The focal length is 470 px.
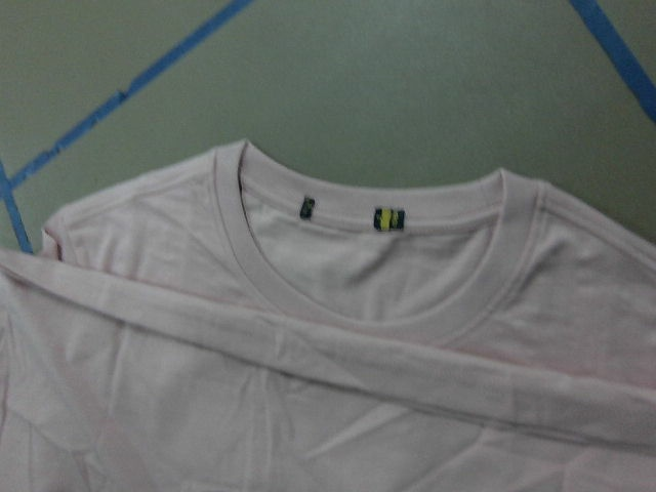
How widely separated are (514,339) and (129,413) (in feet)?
0.803

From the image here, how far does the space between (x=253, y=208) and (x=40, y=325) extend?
0.189 meters

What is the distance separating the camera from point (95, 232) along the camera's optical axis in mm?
336

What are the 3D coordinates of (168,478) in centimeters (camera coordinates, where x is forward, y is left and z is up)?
(30.2, 10.2, -14.9)

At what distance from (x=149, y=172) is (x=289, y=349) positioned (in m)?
0.155

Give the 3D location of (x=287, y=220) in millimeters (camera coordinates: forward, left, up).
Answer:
(289, 26, 14)

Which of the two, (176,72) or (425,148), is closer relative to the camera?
(425,148)

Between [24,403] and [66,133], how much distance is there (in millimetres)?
201

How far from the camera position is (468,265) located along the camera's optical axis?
253mm

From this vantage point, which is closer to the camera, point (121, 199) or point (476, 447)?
point (476, 447)

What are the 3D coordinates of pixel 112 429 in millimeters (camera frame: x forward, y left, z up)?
(318, 146, -125)

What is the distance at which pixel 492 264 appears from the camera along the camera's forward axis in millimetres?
249

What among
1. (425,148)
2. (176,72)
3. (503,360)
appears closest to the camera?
(503,360)

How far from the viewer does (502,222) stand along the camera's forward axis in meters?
0.248

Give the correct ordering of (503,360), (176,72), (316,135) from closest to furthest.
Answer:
(503,360), (316,135), (176,72)

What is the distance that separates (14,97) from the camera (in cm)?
37.1

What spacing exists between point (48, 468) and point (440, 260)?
0.308 m

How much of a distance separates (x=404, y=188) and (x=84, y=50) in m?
0.264

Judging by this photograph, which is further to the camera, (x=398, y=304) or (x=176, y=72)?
(x=176, y=72)

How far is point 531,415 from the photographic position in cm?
23.9

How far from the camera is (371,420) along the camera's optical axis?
0.867 feet

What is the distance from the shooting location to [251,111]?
0.302m

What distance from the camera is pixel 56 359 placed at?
0.338 meters
